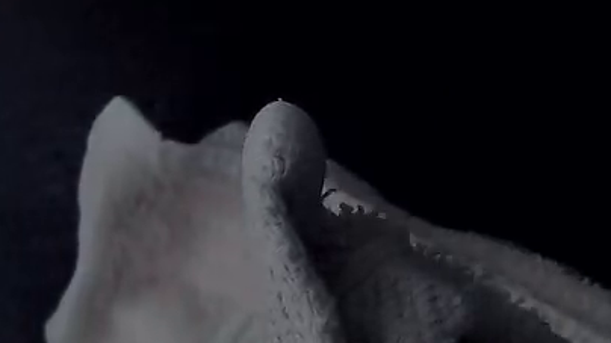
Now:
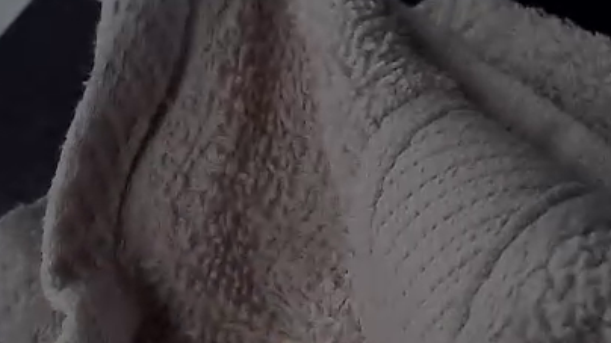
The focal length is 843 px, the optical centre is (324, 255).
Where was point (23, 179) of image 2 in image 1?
out of view
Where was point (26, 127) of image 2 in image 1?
out of view
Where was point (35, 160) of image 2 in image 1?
out of view
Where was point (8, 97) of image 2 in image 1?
out of view
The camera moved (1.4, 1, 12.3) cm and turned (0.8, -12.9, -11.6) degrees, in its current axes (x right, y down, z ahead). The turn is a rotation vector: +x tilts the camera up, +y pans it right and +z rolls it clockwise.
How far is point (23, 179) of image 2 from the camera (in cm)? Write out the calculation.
Same point in image 1: out of view, so can't triangulate
Depth ≈ 27.6 cm
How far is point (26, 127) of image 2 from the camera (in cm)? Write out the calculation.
Same point in image 1: out of view, so can't triangulate
Depth ≈ 30.1 cm
